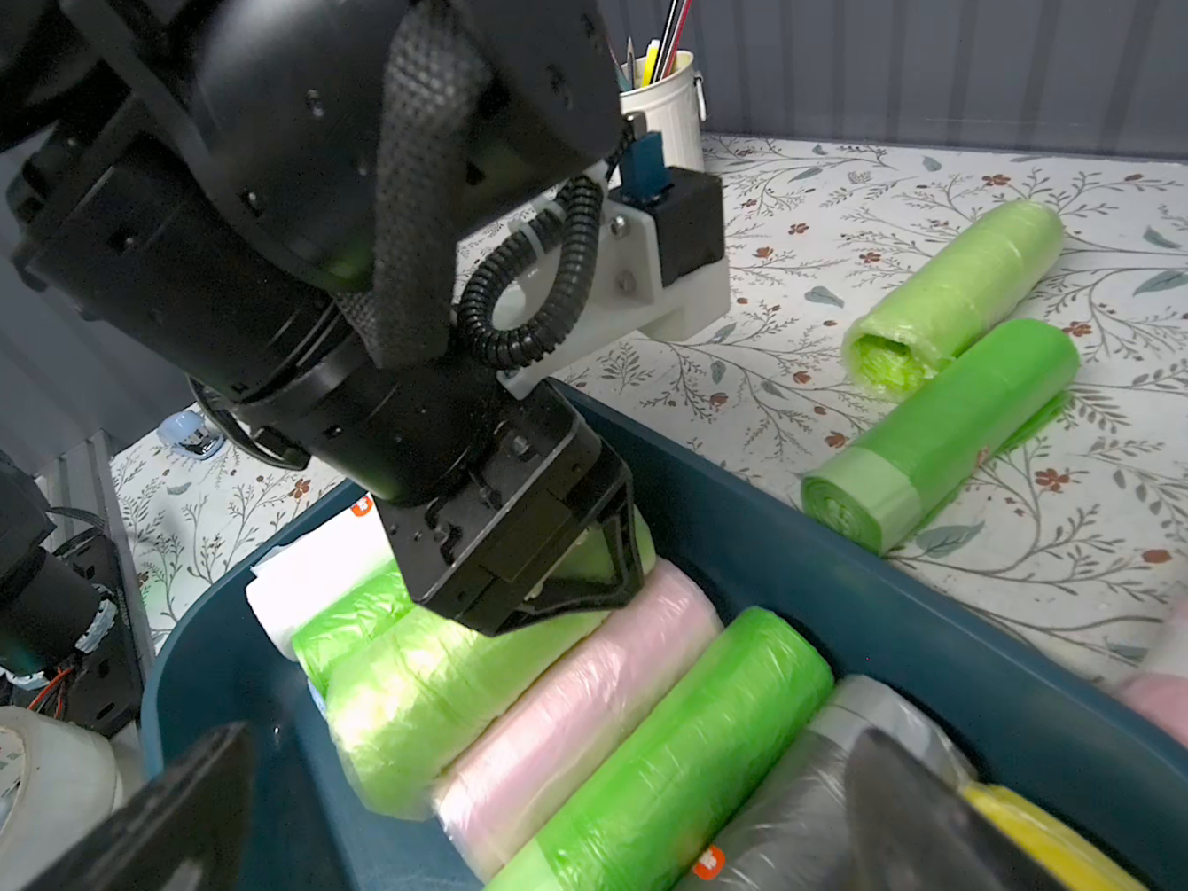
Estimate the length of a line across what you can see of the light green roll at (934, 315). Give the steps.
True size ≈ 14.3 cm
Opposite edges: (858, 380), (1056, 213)
Apparent size = √((1056 − 858)² + (380 − 213)²) = 259 px
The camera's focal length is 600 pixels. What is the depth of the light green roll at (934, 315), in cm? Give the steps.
Depth = focal length × true size / apparent size = 600 × 14.3 / 259 = 33.1 cm
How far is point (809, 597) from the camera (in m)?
0.237
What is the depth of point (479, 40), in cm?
7.8
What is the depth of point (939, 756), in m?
0.188
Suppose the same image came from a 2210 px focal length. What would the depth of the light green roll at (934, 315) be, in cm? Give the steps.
Depth = focal length × true size / apparent size = 2210 × 14.3 / 259 = 122.0 cm
